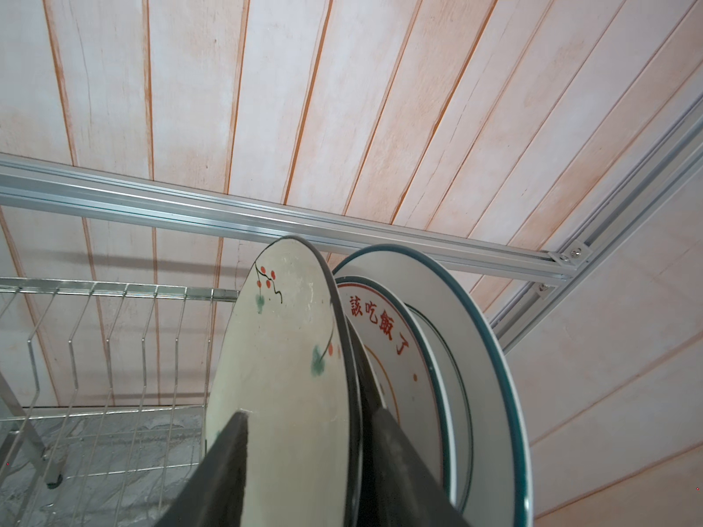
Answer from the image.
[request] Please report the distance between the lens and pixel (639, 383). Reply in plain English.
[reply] About 440 millimetres from the camera.
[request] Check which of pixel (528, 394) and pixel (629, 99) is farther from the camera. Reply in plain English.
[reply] I think pixel (528, 394).
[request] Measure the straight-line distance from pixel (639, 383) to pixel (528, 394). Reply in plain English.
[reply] It comes to 150 millimetres.
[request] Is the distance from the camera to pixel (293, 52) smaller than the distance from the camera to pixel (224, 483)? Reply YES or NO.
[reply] NO.
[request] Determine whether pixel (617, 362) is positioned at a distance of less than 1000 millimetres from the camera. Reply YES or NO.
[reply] YES.
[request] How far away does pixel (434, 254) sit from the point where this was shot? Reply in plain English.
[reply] It's roughly 409 millimetres from the lens.
